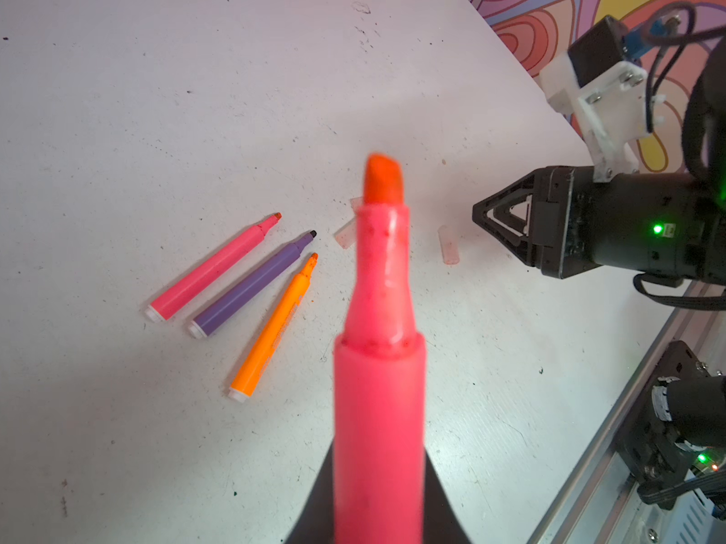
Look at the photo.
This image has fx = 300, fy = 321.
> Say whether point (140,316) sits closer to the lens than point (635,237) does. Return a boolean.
False
